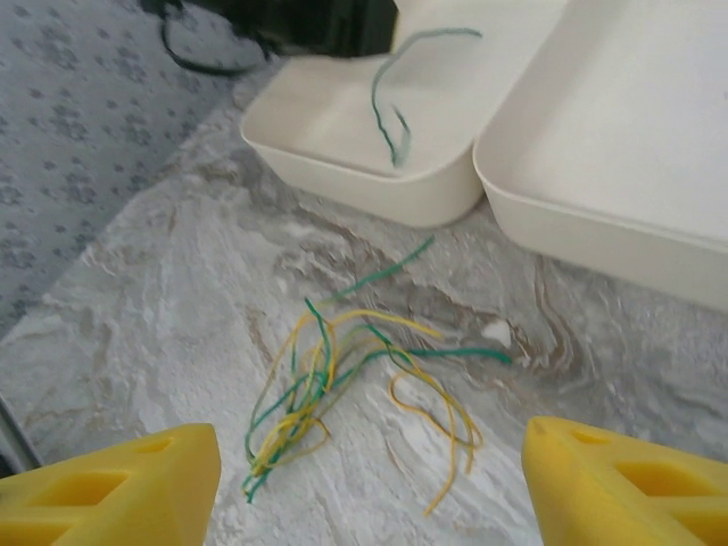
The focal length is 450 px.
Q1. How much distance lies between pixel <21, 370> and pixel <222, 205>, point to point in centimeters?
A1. 28.9 centimeters.

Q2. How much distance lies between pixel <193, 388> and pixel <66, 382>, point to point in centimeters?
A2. 17.1 centimeters.

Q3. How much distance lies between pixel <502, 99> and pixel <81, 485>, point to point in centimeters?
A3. 33.1 centimeters.

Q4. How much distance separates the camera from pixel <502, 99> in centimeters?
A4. 32.1 centimeters.

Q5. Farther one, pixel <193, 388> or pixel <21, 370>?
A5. Pixel <21, 370>.

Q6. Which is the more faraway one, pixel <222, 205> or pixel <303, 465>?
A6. Pixel <222, 205>.

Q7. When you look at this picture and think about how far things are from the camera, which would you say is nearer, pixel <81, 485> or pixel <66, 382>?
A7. Pixel <81, 485>.

